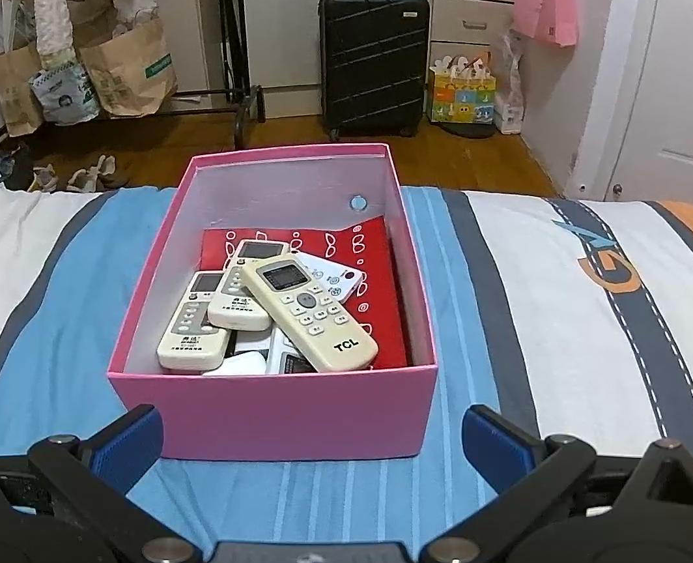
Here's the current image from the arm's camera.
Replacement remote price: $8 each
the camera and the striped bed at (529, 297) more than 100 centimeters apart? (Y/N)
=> N
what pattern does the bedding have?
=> It has wide stripes in blue, white and dark gray.
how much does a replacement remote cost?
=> A replacement remote costs $8.
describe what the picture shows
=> An open pink box holding several remote controls sits on a bed between the gripper's fingers, with a suitcase and bags on the wooden floor behind it.
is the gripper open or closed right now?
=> The gripper is open.
